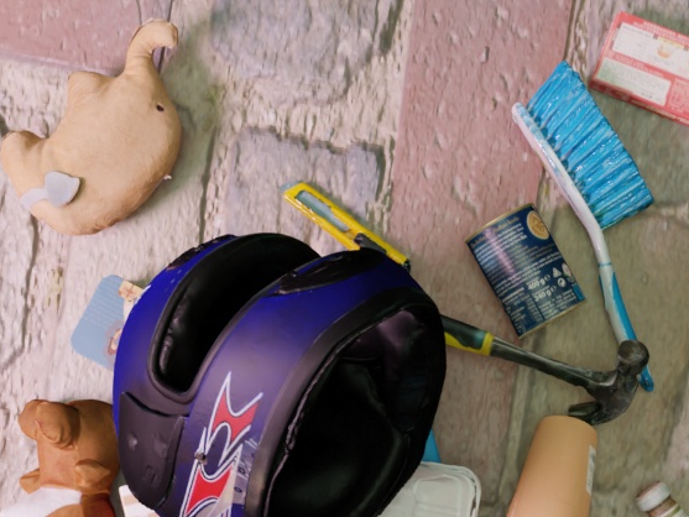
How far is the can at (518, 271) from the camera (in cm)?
108.6
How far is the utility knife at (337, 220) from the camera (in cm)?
112.1
